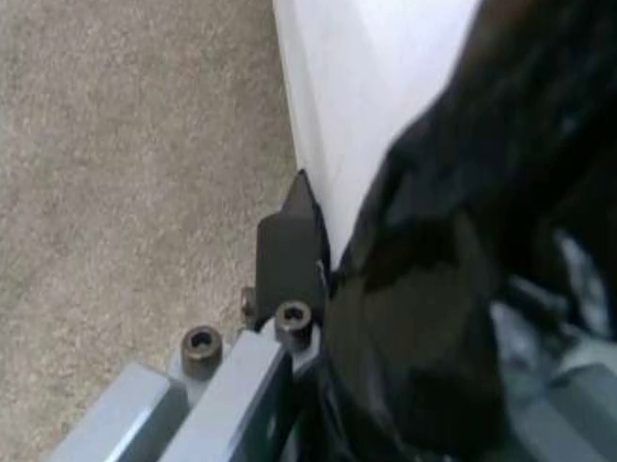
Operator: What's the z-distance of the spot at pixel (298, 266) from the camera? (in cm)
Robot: 11.5cm
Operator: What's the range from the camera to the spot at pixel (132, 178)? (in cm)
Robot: 26.3cm
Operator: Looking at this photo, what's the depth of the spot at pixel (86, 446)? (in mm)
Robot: 68mm
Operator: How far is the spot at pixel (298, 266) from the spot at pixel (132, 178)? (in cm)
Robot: 18.2cm
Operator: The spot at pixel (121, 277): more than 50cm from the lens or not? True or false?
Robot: False
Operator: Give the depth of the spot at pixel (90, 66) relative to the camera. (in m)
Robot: 0.250m
